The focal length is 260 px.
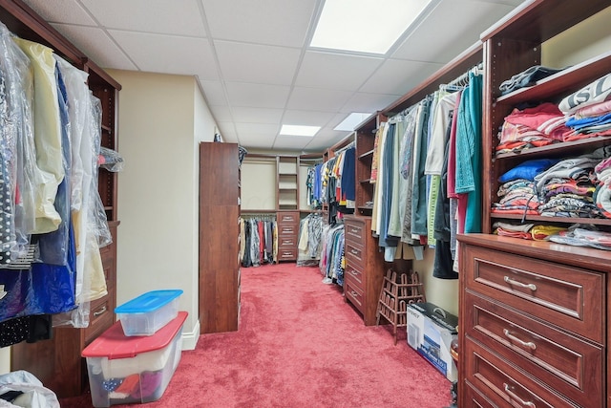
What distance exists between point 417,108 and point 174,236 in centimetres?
210

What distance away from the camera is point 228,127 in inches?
151

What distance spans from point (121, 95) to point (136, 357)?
6.30 ft

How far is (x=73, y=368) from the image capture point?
156 centimetres

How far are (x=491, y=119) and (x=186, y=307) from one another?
242cm

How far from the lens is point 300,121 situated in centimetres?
351

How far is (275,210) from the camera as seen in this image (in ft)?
16.6

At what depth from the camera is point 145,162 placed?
210cm

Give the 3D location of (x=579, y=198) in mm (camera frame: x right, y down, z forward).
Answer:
(1013, -21, 959)

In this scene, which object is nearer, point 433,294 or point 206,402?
point 206,402

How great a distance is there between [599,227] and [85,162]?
87.2 inches

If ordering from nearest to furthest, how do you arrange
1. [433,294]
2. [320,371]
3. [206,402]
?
[206,402]
[320,371]
[433,294]

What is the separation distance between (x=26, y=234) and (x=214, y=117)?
2.66 meters

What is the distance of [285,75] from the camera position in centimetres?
217

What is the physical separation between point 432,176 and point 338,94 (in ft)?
4.80

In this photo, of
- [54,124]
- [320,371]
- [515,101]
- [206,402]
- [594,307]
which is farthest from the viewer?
[320,371]

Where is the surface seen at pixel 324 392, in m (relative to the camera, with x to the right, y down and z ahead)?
(0.11, 1.16, 1.60)

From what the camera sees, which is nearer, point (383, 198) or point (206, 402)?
point (206, 402)

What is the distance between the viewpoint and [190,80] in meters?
2.19

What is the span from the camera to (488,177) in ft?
4.08

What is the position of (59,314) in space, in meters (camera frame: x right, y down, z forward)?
(-1.20, 0.54, 1.27)

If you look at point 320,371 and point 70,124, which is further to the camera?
point 320,371

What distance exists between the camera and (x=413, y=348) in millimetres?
2072
